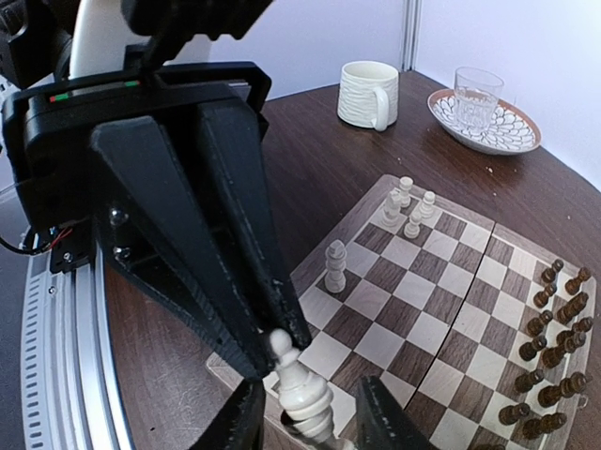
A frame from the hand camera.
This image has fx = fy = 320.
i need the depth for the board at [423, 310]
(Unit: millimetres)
Around 247 mm

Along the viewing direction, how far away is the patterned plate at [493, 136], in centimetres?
Around 46.0 cm

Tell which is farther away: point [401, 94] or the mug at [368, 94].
Point [401, 94]

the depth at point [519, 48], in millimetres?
Around 440 mm

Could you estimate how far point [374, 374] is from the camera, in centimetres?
Around 21.4 cm

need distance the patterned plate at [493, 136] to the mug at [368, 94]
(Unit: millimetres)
Around 229 mm

